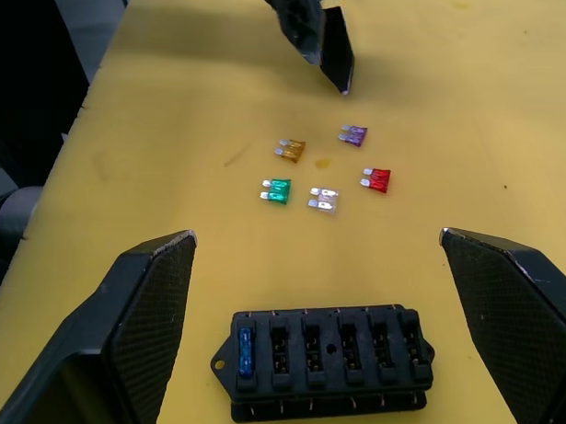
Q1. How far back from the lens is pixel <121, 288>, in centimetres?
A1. 6.7 cm

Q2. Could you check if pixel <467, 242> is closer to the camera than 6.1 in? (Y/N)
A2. Y

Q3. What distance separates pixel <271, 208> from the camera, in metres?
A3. 0.231 m

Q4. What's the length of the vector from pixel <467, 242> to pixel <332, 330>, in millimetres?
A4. 94 mm

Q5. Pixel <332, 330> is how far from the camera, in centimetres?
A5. 16.8 cm

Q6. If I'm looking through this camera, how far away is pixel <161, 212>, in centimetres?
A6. 22.4 cm

